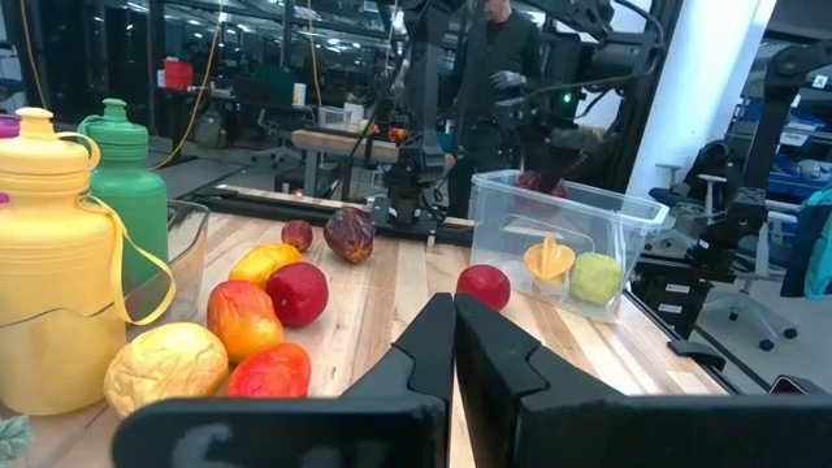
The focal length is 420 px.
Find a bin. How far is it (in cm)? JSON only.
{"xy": [599, 221], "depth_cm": 52.2}
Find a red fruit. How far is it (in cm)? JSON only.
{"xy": [295, 285], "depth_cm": 42.7}
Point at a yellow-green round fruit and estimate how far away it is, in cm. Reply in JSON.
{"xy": [596, 271], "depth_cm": 54.8}
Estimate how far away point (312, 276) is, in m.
0.443
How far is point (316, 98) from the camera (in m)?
4.358
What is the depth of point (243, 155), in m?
4.619
